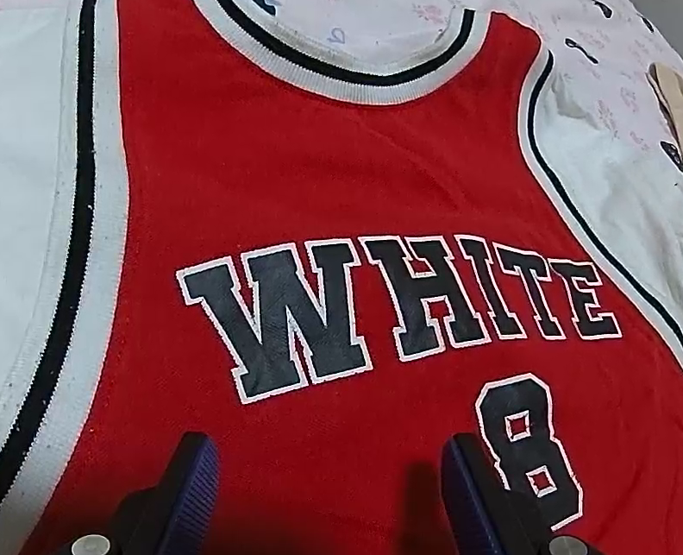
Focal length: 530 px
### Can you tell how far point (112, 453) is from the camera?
About 10.4 cm

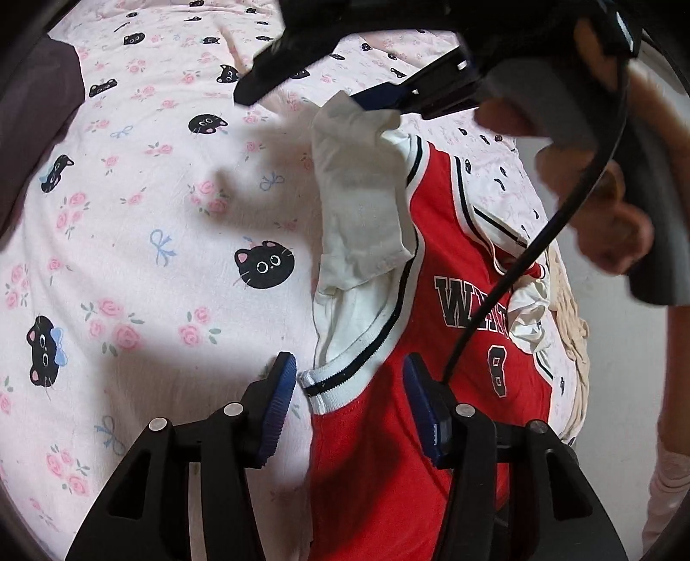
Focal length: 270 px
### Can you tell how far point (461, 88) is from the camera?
About 10.6 cm

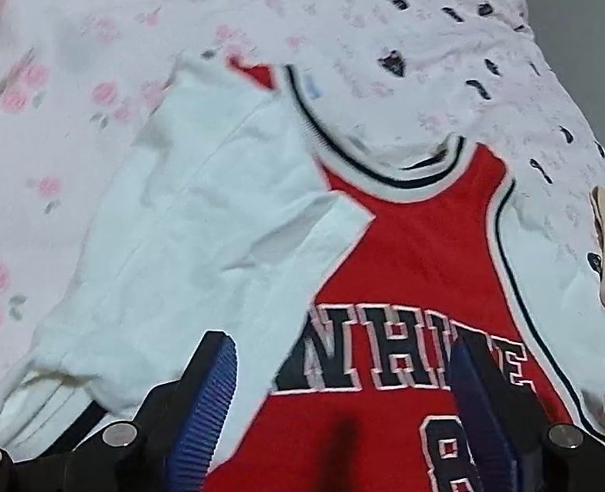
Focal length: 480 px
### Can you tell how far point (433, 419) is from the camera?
About 18.8 cm

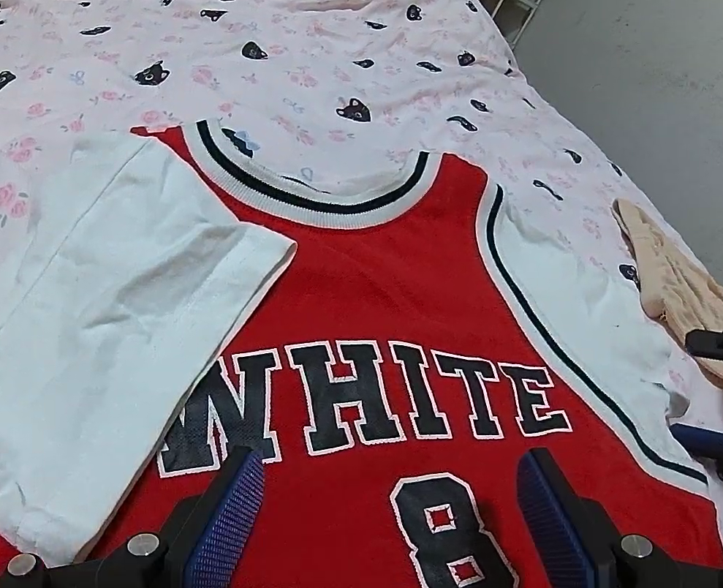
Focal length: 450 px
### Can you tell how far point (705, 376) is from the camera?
About 27.3 cm

